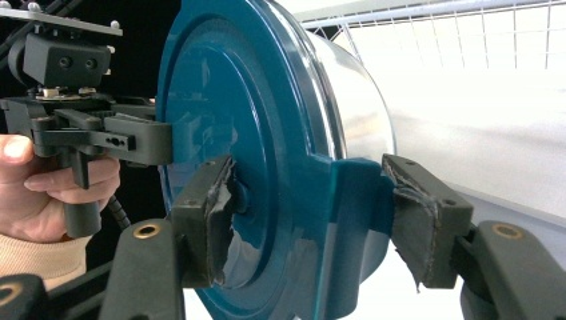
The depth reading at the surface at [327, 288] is 3 in.
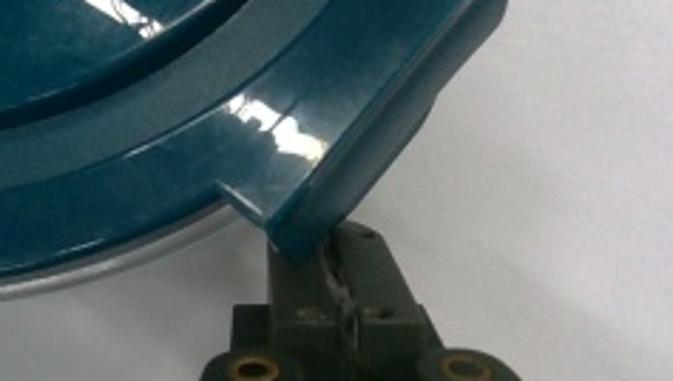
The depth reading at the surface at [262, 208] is 3 in.
